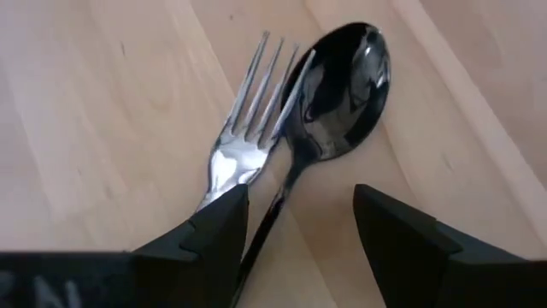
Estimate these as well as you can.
fingertip plane to the dark spoon at (342,78): 13 millimetres
fingertip plane to the fork at (245,120): 17 millimetres
left-right and up-down from the tool axis to the dark spoon at (342,78): 16 millimetres right and 46 millimetres up
fingertip-to-fork at (245,120) lateral offset: 22 millimetres left
Camera frame vertical offset sign from the tool axis for the fork at (245,120): Up
